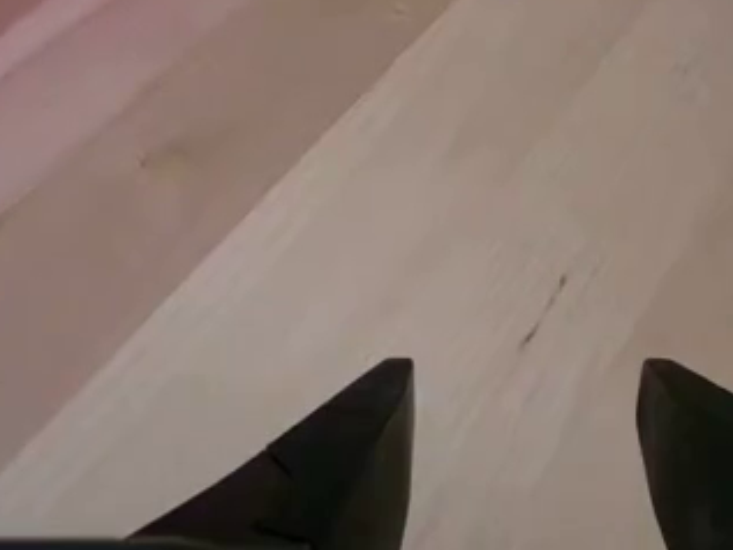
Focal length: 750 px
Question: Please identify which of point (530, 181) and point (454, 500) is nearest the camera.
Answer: It's point (454, 500).

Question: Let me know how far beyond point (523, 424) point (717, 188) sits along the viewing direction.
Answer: 0.027 m farther.

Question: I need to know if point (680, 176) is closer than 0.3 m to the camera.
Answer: Yes

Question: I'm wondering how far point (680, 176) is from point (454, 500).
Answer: Looks like 0.107 m.

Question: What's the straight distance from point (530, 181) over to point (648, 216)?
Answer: Around 0.032 m.

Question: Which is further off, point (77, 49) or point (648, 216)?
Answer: That would be point (77, 49).

